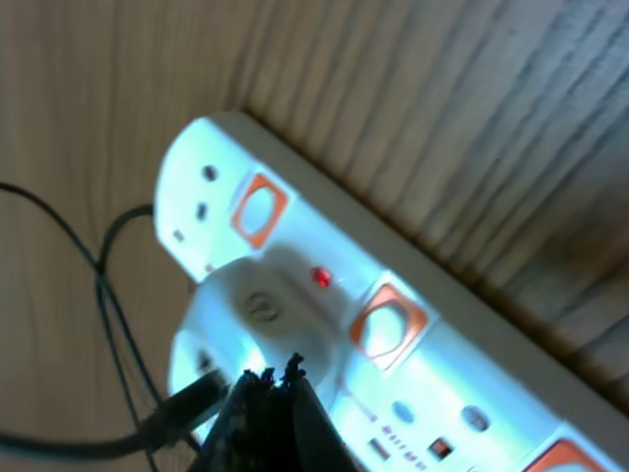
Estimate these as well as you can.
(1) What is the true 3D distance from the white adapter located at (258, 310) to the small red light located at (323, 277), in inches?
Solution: About 1.0in apart.
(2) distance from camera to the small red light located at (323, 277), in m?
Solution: It's roughly 0.143m from the lens.
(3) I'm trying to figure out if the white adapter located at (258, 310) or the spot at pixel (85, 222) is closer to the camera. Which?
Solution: The white adapter located at (258, 310) sits closer.
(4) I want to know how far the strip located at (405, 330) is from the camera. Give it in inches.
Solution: 5.1in, roughly.
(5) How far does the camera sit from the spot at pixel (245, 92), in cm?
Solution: About 17.2cm from the camera.
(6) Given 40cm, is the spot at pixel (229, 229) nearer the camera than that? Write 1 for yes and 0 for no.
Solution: 1
